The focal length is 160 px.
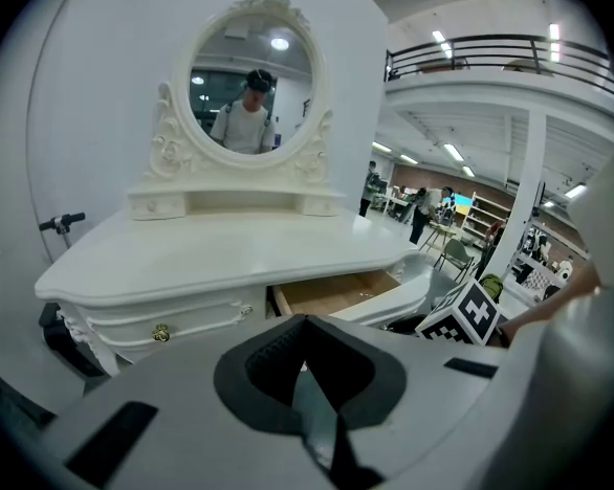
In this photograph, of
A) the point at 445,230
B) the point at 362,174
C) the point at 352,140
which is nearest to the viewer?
the point at 352,140

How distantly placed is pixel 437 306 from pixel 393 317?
0.113 m

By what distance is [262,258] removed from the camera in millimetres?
286

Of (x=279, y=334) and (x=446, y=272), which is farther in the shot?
(x=446, y=272)

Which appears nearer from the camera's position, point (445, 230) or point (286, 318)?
point (286, 318)

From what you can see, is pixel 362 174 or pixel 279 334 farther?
pixel 362 174

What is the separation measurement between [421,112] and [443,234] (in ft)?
8.106

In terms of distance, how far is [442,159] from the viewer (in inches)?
141.58

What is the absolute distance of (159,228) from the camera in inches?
12.20

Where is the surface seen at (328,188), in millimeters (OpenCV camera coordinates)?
(94, -241, 655)

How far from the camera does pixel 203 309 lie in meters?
0.233

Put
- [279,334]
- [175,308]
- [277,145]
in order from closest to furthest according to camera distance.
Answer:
[279,334]
[175,308]
[277,145]

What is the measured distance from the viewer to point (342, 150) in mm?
649

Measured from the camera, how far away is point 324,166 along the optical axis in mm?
609

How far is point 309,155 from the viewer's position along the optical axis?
0.562 m

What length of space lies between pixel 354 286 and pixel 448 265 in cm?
326.8

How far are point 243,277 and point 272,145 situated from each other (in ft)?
1.609

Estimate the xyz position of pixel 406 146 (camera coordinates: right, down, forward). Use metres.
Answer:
(2.941, -2.877, 3.751)

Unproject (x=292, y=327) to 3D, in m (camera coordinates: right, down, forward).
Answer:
(-0.008, 0.051, 0.091)

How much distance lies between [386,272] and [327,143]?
1.730 feet

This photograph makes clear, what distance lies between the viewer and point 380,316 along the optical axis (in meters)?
0.272

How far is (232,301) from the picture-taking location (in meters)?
0.258

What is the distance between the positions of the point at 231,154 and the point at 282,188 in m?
0.212
